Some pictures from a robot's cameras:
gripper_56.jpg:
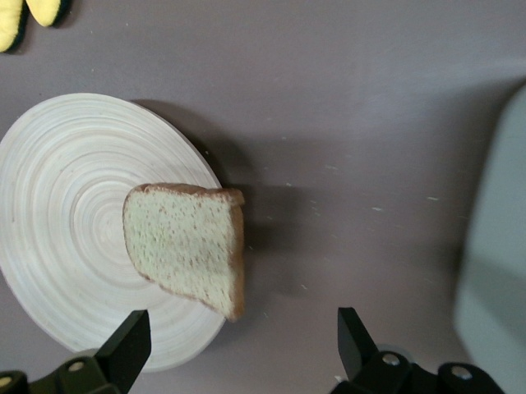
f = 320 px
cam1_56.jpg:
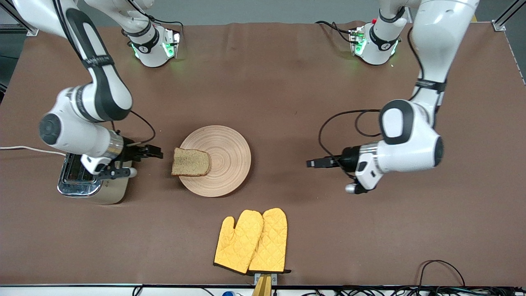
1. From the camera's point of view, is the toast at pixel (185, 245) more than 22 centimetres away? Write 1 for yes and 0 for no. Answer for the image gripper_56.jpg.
1
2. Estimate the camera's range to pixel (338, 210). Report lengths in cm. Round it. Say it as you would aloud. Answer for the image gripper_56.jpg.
Thirty centimetres.
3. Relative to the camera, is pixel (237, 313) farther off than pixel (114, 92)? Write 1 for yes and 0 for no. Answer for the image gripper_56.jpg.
0
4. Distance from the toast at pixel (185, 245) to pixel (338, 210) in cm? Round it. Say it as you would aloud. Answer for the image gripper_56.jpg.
Fifteen centimetres.
